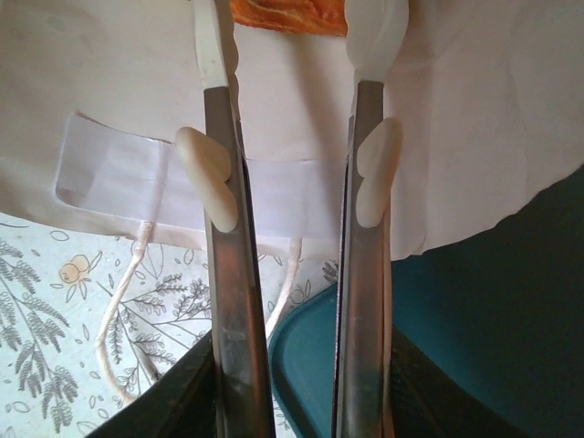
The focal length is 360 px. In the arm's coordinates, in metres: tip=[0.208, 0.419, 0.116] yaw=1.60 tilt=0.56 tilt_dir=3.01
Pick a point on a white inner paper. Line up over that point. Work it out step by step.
White inner paper: pixel (119, 82)
Going straight down, the gripper lands at: (281, 294)
Error right in the picture ≈ -0.088 m
Error up in the picture ≈ 0.119 m
Picture right, in the arm's axes = (cos(yaw), sin(yaw)) = (cos(1.60), sin(1.60)) = (-0.029, 1.000)
Picture up, in the arm's axes = (-sin(yaw), cos(yaw)) = (-1.000, -0.029)
Move = error right · picture right + error up · picture up = -0.088 · (-0.029, 1.000) + 0.119 · (-1.000, -0.029) = (-0.116, -0.091) m
Target = tip + move = (0.208, 0.419) + (-0.116, -0.091) = (0.092, 0.328) m
Length of the move = √((-0.116)² + (-0.091)²) = 0.147 m
Lined up before moving (within 0.02 m)? 0.147 ≥ 0.02, so no
